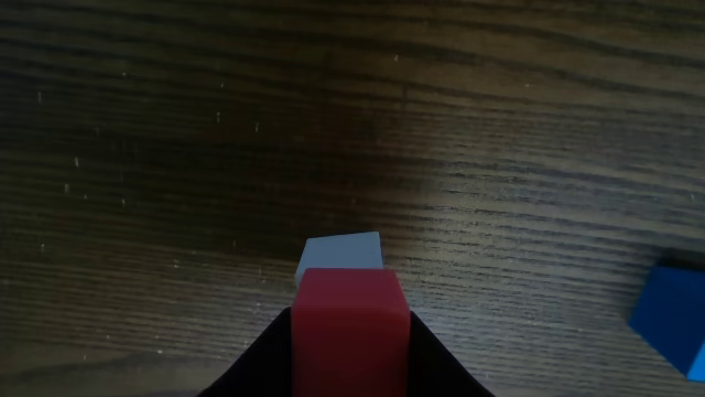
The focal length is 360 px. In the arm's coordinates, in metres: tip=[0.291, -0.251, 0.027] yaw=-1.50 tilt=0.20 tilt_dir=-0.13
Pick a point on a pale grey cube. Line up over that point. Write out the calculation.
Pale grey cube: pixel (343, 253)
Going straight down, the gripper lands at: (345, 331)
Error right in the image ≈ -0.001 m
Error up in the image ≈ 0.010 m
Image right, in the arm's axes = (cos(yaw), sin(yaw)) = (cos(-1.50), sin(-1.50)) = (0.071, -0.997)
Image up, in the arm's axes = (-sin(yaw), cos(yaw)) = (0.997, 0.071)
Move = error right × image right + error up × image up = -0.001 × (0.071, -0.997) + 0.010 × (0.997, 0.071) = (0.010, 0.002) m
Goal = tip + move = (0.291, -0.251) + (0.010, 0.002) = (0.301, -0.249) m
Length of the move = √(0.010² + 0.002²) = 0.010 m
Lined up to begin with (within 0.02 m)? 0.010 < 0.02, so yes
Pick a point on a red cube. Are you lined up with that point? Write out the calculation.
Red cube: pixel (351, 324)
Going straight down, the gripper lands at: (345, 331)
Error right in the image ≈ 0.002 m
Error up in the image ≈ 0.012 m
Image right, in the arm's axes = (cos(yaw), sin(yaw)) = (cos(-1.50), sin(-1.50)) = (0.071, -0.997)
Image up, in the arm's axes = (-sin(yaw), cos(yaw)) = (0.997, 0.071)
Move = error right × image right + error up × image up = 0.002 × (0.071, -0.997) + 0.012 × (0.997, 0.071) = (0.012, -0.001) m
Goal = tip + move = (0.291, -0.251) + (0.012, -0.001) = (0.303, -0.252) m
Length of the move = √(0.012² + (-0.001)²) = 0.012 m
Lined up (within 0.02 m)? 0.012 < 0.02, so yes
